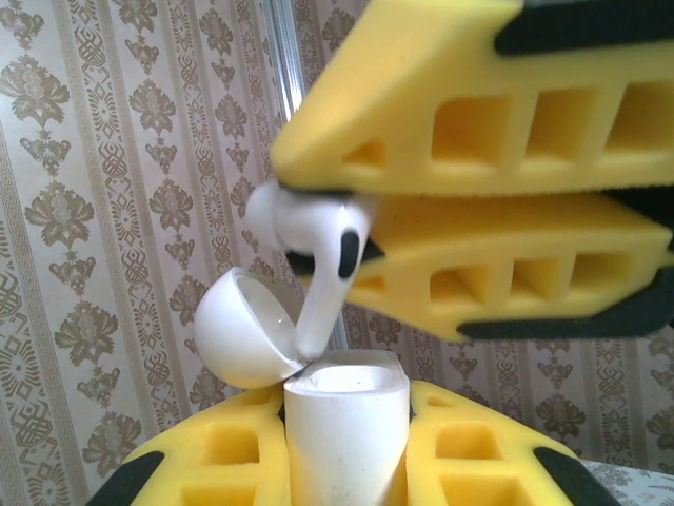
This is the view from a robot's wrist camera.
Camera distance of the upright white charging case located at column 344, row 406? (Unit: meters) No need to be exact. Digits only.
0.06

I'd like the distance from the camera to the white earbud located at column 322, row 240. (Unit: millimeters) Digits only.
62

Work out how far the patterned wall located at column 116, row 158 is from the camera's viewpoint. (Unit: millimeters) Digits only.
509

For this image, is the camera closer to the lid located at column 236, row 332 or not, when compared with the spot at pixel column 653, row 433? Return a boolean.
True

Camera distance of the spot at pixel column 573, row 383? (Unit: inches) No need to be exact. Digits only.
24

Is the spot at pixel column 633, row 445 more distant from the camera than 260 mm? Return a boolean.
True

